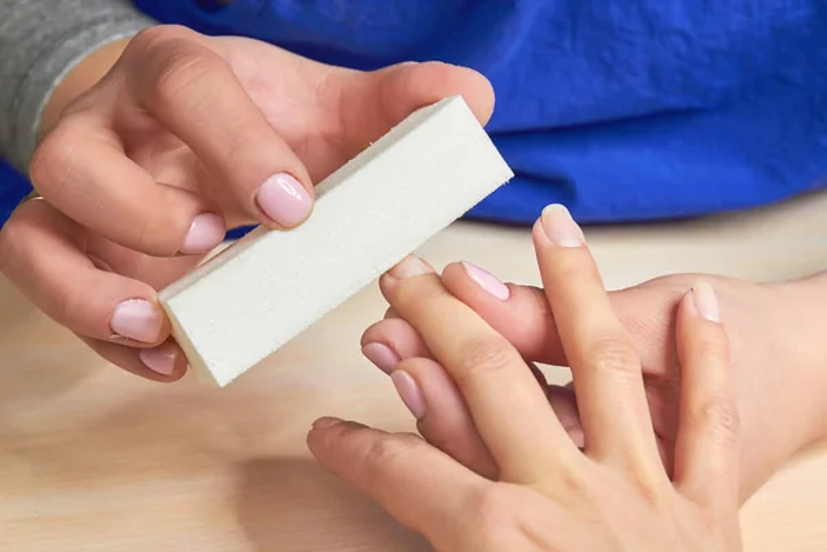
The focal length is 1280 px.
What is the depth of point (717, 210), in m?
0.44
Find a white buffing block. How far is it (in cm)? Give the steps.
Pixel: (334, 240)
Edge pixels: (185, 351), (485, 133)
Size in pixels = √((485 - 185)² + (351 - 133)²) = 371 px
True size ≈ 9.0 cm
Distance from the camera = focal length × true size / size in pixels = 1280 × 9.0 / 371 = 31.1 cm
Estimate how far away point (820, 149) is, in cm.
43.7
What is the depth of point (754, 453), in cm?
33.1
